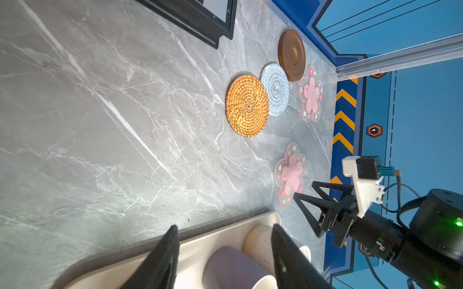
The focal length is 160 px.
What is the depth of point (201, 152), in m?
0.252
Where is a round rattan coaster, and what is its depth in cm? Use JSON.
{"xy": [246, 95], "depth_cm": 29.8}
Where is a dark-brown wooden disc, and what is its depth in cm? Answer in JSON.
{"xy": [291, 51], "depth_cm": 39.1}
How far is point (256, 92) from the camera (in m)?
0.311
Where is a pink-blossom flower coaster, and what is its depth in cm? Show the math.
Location: (290, 169)
Edges: (284, 206), (294, 142)
Size in pixels = √((294 − 284)² + (206 − 142)²) = 65 px
True size ≈ 15.8 cm
Depth = focal length × true size / size in pixels = 160 × 15.8 / 65 = 38.9 cm
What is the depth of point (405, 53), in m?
0.504
